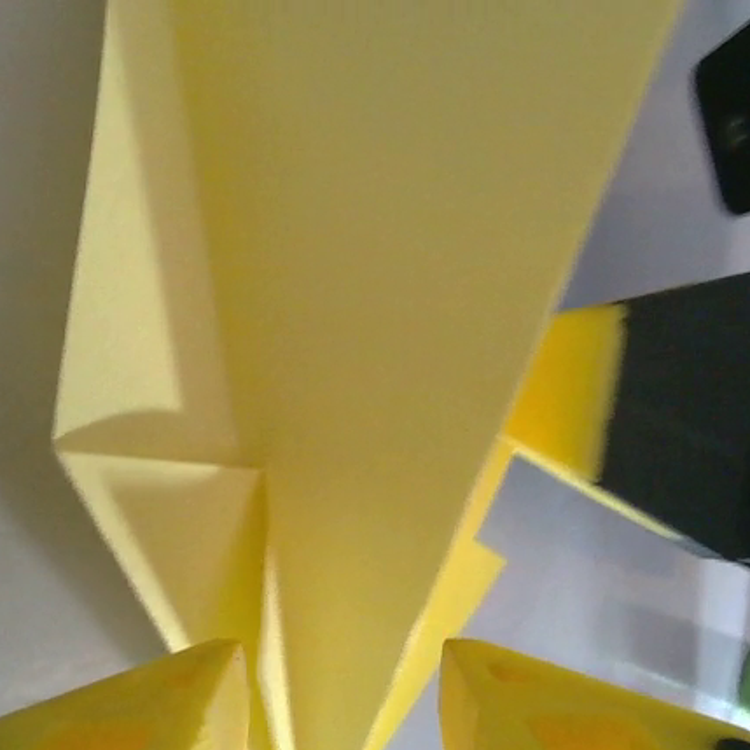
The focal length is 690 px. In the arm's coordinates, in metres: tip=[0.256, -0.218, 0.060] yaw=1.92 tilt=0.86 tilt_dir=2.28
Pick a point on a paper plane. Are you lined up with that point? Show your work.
Paper plane: at (366, 317)
Spot straight below the gripper: (185, 597)
Gap right in the image ≈ 0.015 m
Gap up in the image ≈ 0.048 m
Image right, in the arm's axes = (cos(yaw), sin(yaw)) = (cos(1.92), sin(1.92)) = (-0.342, 0.940)
Image up, in the arm's axes = (-sin(yaw), cos(yaw)) = (-0.940, -0.342)
Move = gap right · image right + gap up · image up = 0.015 · (-0.342, 0.940) + 0.048 · (-0.940, -0.342) = (-0.050, -0.002) m
Target = tip + move = (0.256, -0.218) + (-0.050, -0.002) = (0.206, -0.220) m
Length of the move = √((-0.050)² + (-0.002)²) = 0.050 m
Lined up (within 0.02 m)? 0.050 ≥ 0.02, so no
